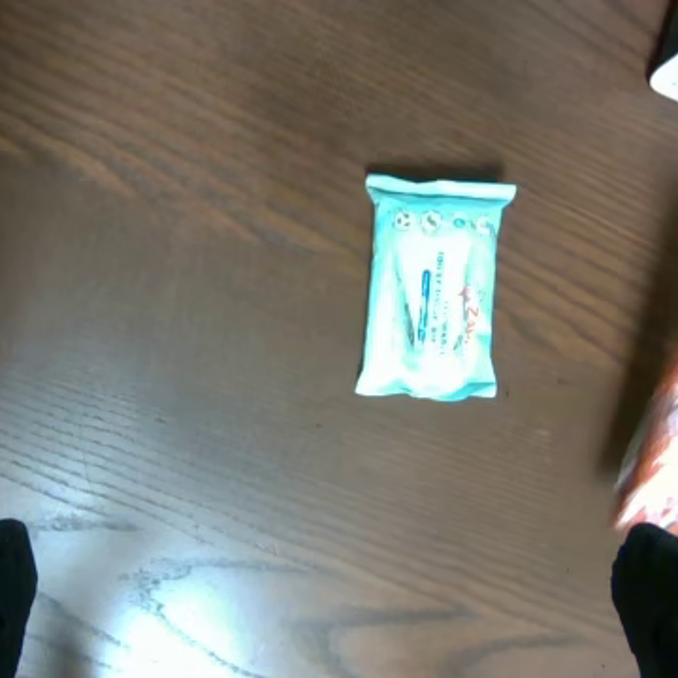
Question: Should you shift left or right to be lined up with the packet at pixel <426, 358>? Reply in plain English.
Answer: Relative to the gripper, the packet at pixel <426, 358> is on the right.

Question: find the forward offset of the packet at pixel <426, 358> from the fingertips along the gripper's pointing direction
Measure in cm. Reply in plain English.
Answer: In the pointing direction, the distance still to close between the jaws and the packet at pixel <426, 358> is 24.8 centimeters.

